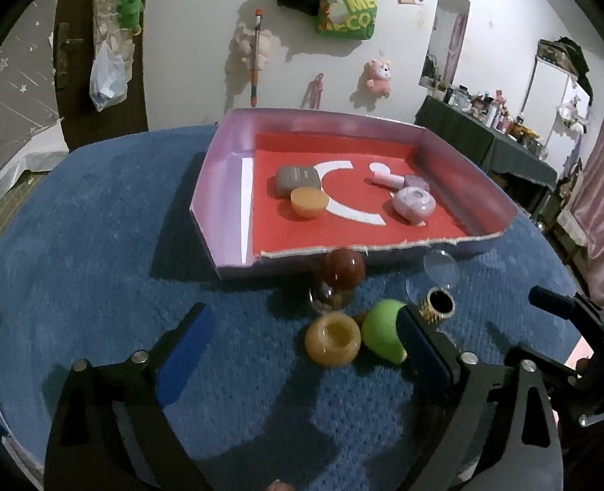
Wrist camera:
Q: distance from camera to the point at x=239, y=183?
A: Approx. 26.6 cm
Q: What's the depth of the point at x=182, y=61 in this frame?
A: Approx. 93.9 cm
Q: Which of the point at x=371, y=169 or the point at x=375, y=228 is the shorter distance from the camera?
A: The point at x=375, y=228
